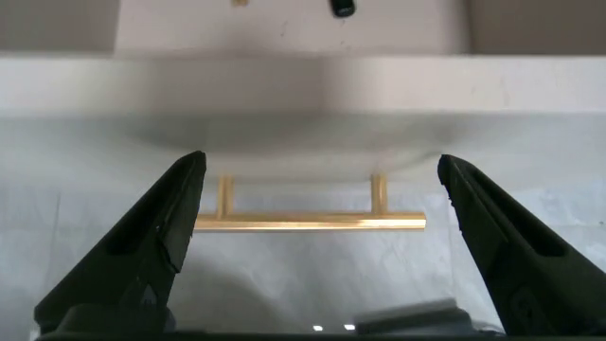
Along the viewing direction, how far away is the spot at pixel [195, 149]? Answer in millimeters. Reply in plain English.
The spot at pixel [195, 149] sits 118 millimeters from the camera.
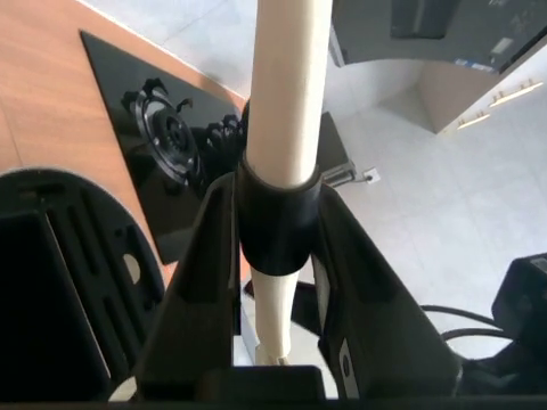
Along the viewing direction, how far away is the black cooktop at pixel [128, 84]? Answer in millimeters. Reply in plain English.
The black cooktop at pixel [128, 84] sits 643 millimeters from the camera.
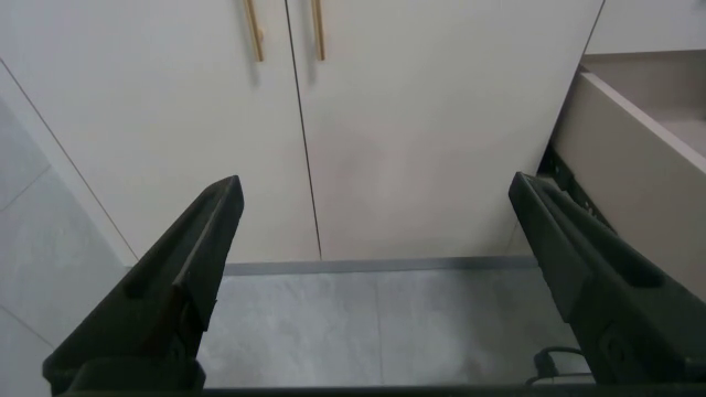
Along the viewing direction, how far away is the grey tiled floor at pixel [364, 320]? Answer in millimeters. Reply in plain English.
The grey tiled floor at pixel [364, 320] sits 829 millimeters from the camera.
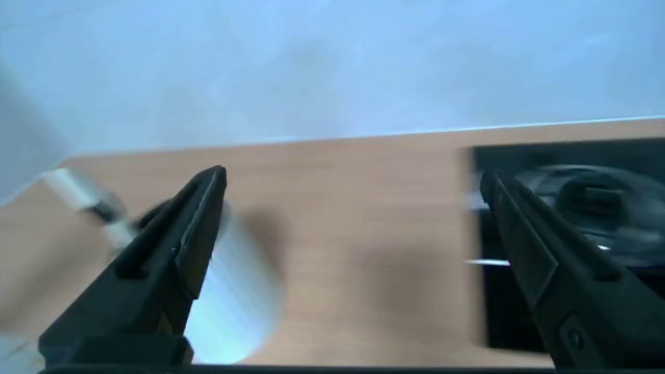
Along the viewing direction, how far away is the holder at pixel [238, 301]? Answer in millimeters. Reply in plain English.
The holder at pixel [238, 301] sits 425 millimeters from the camera.
